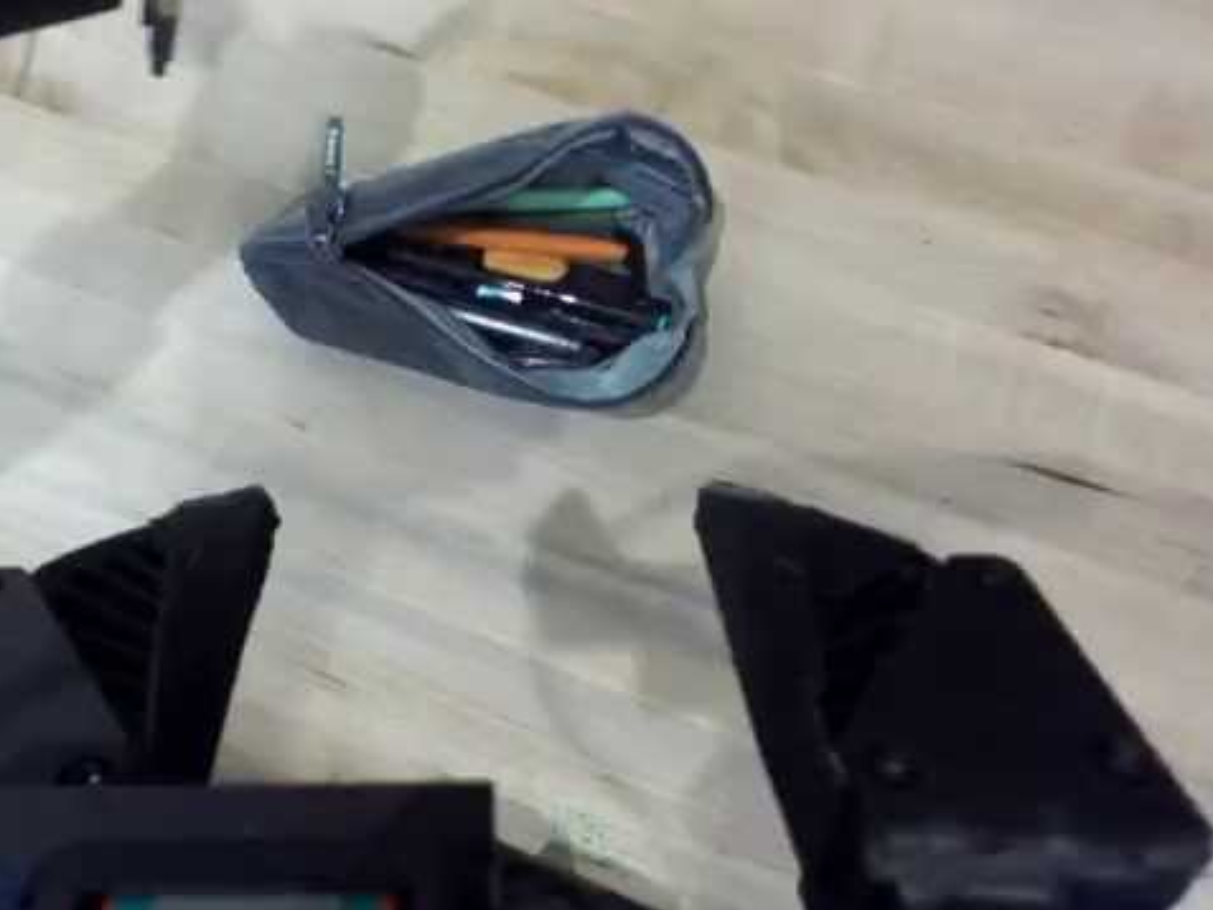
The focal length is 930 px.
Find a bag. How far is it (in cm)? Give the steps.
Pixel: (329, 255)
Edges: (242, 259), (708, 259)
Size in the image = 708 − 242 = 466 px
True size ≈ 22.3 cm
Distance = focal length × true size / size in the image = 930 × 22.3 / 466 = 44.5 cm
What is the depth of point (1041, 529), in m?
0.45
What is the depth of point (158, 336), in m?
0.53
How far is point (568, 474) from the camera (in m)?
0.49
